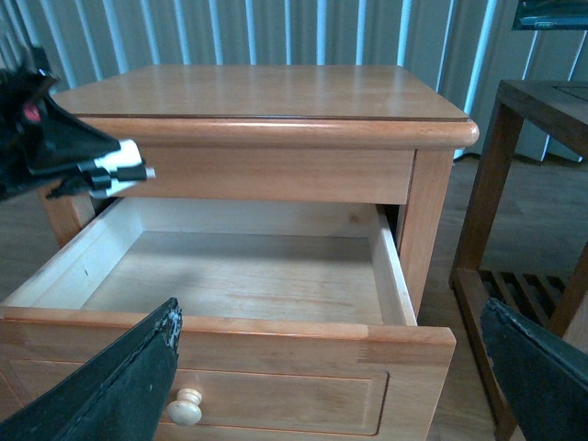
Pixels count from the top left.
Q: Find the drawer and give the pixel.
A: (277, 344)
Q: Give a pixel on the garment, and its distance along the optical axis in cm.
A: I can't tell, because I don't see any garment.
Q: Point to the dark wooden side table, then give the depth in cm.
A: (533, 102), 52.6 centimeters
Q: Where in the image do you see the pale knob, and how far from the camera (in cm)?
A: (186, 406), 26.2 centimeters
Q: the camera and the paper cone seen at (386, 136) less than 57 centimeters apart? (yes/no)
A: This photo doesn't show any paper cone.
